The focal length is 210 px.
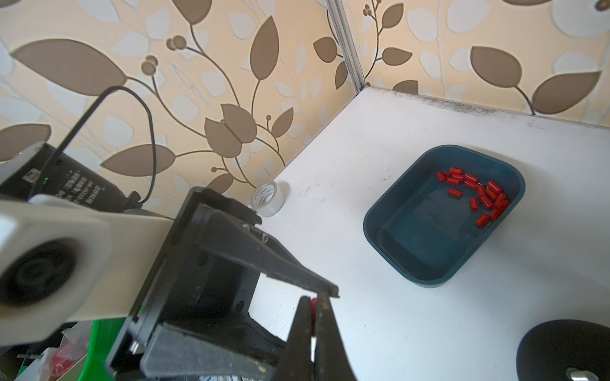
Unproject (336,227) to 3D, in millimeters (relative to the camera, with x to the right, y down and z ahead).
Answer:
(63, 92, 515)

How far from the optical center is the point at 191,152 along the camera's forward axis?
0.62m

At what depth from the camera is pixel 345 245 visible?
18.75 inches

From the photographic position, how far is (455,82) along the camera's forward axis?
1.734ft

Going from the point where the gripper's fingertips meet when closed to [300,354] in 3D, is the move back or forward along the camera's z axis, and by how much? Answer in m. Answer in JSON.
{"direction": "back", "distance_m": 0.029}

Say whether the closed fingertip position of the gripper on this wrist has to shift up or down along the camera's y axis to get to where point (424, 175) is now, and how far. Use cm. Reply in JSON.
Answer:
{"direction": "up", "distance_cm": 7.3}

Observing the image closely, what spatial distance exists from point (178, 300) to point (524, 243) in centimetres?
46.5

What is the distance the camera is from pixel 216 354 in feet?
0.35

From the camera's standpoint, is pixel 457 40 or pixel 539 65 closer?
pixel 539 65

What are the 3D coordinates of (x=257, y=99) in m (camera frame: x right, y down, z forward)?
(-0.165, -0.254, 0.669)

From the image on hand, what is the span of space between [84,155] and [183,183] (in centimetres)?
21.4

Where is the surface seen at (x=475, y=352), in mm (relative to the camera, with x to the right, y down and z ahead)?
(229, 215, 296)

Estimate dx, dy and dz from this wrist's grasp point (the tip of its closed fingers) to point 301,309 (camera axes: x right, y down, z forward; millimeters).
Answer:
(-4, -4, -9)

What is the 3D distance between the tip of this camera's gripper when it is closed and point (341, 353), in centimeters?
3.0

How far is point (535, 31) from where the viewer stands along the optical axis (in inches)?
14.31

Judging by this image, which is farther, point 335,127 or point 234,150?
point 335,127

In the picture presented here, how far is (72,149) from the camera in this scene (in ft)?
1.60

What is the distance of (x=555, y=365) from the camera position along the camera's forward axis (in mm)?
200

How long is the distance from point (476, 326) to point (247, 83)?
71.7 cm

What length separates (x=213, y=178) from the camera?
2.273 ft

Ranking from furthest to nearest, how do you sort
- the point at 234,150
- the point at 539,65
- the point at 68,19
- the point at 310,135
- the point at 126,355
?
the point at 310,135, the point at 234,150, the point at 68,19, the point at 539,65, the point at 126,355

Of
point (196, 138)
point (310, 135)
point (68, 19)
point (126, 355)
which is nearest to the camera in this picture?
point (126, 355)

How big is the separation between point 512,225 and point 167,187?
806mm

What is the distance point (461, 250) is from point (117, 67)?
78.3 centimetres

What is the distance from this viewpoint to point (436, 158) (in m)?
0.43

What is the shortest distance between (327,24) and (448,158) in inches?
21.73

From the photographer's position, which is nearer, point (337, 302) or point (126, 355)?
point (126, 355)
